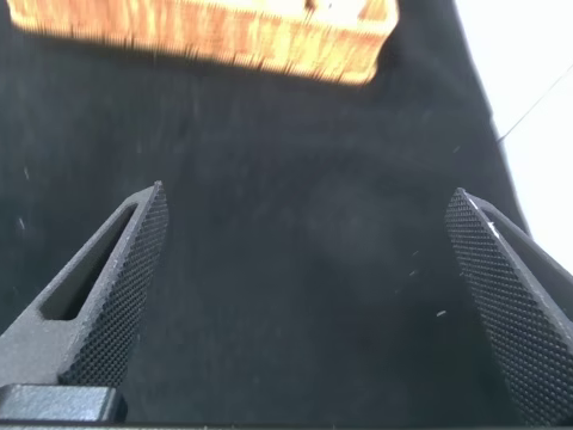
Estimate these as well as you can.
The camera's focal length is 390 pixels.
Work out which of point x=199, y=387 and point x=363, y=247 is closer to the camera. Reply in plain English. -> Between point x=199, y=387 and point x=363, y=247, the one closer to the camera is point x=199, y=387.
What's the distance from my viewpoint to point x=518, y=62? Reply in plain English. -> Point x=518, y=62 lies at roughly 41.9 cm from the camera.
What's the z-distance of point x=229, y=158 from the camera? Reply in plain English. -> Measured from the camera, point x=229, y=158 is 34.9 cm away.
